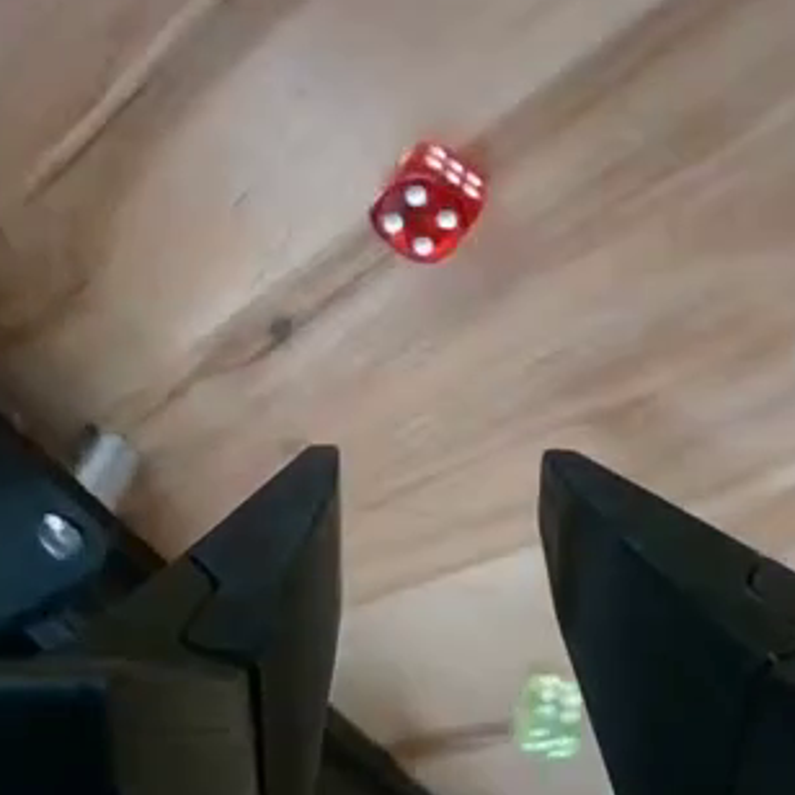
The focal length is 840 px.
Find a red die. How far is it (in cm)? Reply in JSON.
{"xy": [427, 202], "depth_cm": 13.1}
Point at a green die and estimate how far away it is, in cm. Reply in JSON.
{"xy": [551, 711], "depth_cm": 21.0}
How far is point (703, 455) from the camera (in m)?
0.158
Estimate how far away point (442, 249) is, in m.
0.135
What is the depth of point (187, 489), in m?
0.197
